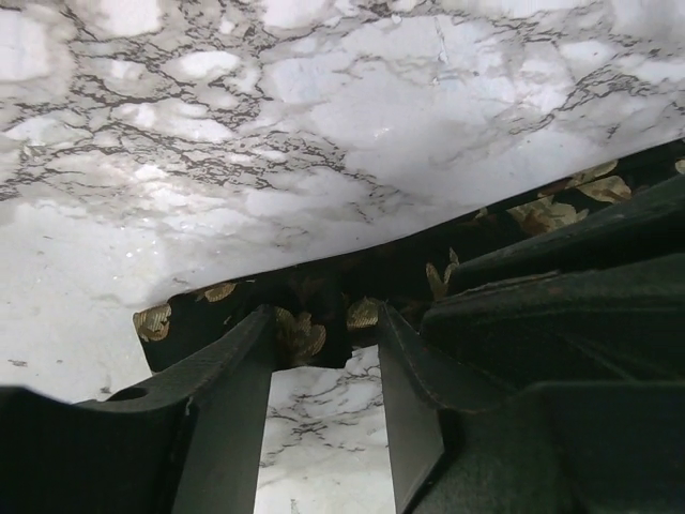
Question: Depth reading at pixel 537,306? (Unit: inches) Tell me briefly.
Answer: From the viewpoint of this photo, pixel 537,306 is 3.4 inches away.

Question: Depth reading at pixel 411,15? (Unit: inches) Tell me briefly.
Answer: From the viewpoint of this photo, pixel 411,15 is 6.3 inches away.

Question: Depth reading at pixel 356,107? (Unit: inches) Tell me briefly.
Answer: From the viewpoint of this photo, pixel 356,107 is 6.4 inches away.

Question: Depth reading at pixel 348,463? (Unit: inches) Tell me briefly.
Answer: From the viewpoint of this photo, pixel 348,463 is 7.6 inches away.

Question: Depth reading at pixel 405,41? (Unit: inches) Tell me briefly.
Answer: From the viewpoint of this photo, pixel 405,41 is 6.4 inches away.

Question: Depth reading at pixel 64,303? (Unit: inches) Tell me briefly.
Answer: From the viewpoint of this photo, pixel 64,303 is 6.3 inches away.

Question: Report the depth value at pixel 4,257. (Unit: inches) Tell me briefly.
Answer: The distance from the camera to pixel 4,257 is 6.1 inches.

